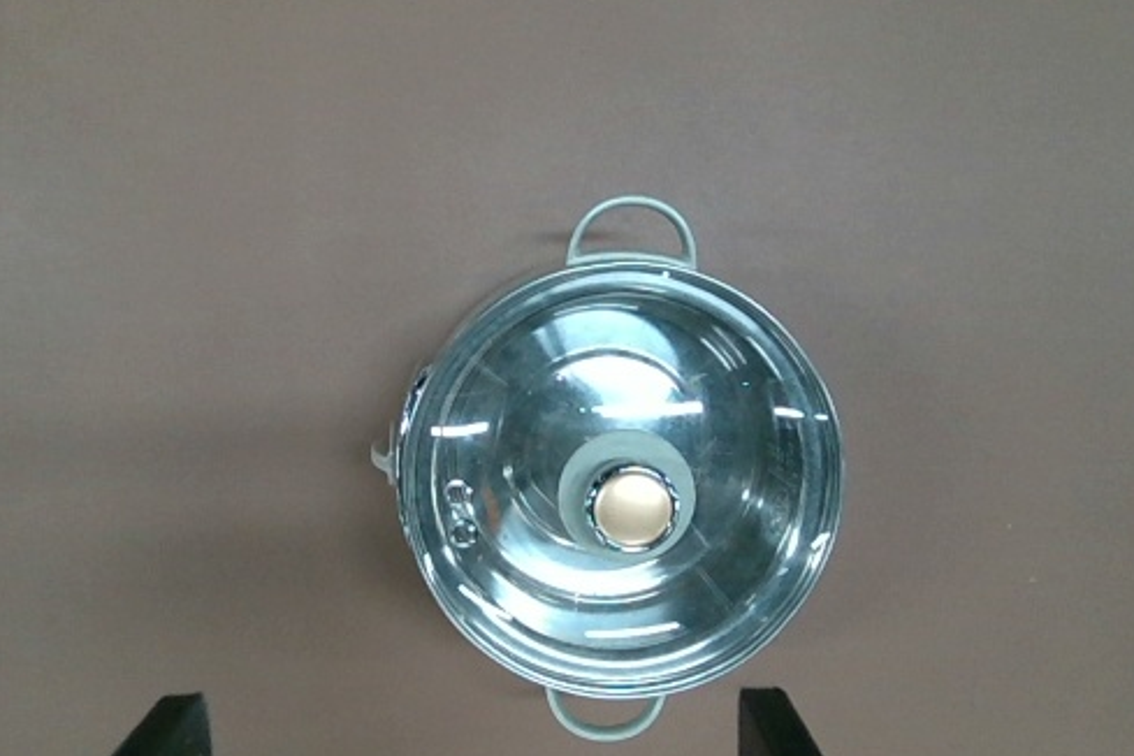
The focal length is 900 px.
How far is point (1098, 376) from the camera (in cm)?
61.6
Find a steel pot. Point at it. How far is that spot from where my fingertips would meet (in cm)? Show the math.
Where the fingertips would meet: pixel (475, 706), depth ~ 16.4 cm
Steel pot: pixel (613, 455), depth ~ 44.8 cm
Ahead = object depth - fingertip depth = 44.8 - 16.4 = 28.4 cm
Right of the fingertips ~ 5.0 cm
Down from the fingertips ~ -2.2 cm
Total distance = sqrt(ahead**2 + right**2 + down**2) = sqrt(28.4**2 + 5.0**2 + (-2.2)**2) = 28.9 cm
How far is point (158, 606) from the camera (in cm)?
62.4
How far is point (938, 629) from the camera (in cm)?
63.1
